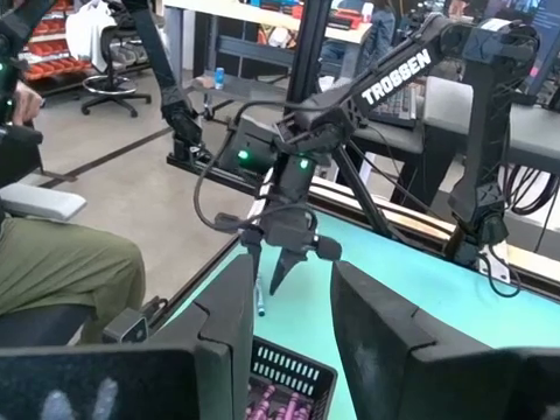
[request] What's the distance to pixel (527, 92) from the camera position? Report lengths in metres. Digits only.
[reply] 0.883
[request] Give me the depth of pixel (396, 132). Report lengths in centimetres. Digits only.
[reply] 112.8
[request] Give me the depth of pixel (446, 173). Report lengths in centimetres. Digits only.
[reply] 108.1
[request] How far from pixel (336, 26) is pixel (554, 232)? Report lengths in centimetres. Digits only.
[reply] 205.4
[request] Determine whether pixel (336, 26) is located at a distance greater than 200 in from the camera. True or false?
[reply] False
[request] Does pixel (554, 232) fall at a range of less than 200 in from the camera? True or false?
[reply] True
